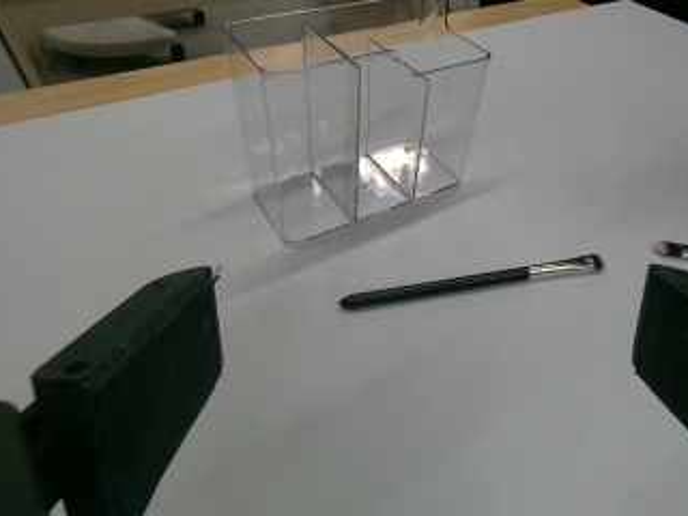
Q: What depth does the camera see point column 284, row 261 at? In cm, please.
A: 26 cm
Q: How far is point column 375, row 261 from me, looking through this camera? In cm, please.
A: 26 cm
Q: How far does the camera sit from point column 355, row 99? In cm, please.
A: 22 cm
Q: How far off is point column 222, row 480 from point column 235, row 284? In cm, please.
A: 10 cm
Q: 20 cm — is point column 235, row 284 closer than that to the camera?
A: no
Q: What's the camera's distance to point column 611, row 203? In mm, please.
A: 294 mm
